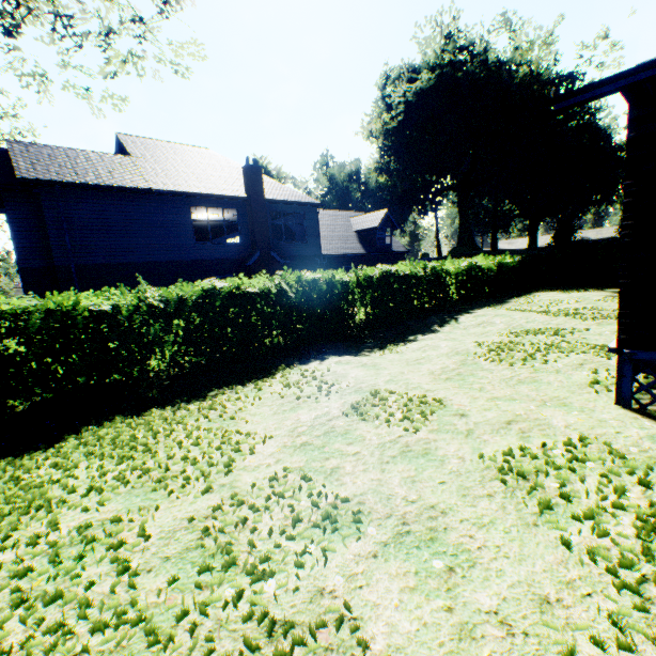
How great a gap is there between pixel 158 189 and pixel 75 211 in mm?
3747

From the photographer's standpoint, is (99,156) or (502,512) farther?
(99,156)

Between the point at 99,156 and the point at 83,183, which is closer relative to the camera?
the point at 83,183

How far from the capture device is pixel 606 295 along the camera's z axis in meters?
17.1

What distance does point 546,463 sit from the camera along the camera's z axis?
385 cm

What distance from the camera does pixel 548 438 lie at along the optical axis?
14.5 ft

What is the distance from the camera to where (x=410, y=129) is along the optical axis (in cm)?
4924

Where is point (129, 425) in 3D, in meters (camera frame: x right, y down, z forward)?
(-3.45, 1.70, 5.88)

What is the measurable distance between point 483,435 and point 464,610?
2.59 metres

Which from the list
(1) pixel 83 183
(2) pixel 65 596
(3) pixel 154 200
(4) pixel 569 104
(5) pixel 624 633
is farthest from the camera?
(3) pixel 154 200

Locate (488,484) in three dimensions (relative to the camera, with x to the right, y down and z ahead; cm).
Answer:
(169, 165, 362)

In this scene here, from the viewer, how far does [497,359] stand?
28.1 ft

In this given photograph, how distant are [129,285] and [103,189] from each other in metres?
4.36

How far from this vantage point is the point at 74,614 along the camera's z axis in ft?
8.41

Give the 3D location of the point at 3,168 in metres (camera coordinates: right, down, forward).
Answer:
(-13.40, -6.59, 13.93)

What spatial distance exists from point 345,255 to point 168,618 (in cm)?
2425

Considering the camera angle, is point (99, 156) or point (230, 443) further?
point (99, 156)

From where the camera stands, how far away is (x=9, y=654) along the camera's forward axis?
7.50 feet

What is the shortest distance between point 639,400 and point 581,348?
11.0 feet

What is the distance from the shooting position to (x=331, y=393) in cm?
670

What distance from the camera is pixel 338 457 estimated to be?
14.5 ft

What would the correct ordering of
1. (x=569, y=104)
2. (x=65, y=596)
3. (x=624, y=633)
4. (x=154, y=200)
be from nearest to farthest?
(x=624, y=633) → (x=65, y=596) → (x=569, y=104) → (x=154, y=200)

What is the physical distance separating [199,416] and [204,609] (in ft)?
13.0
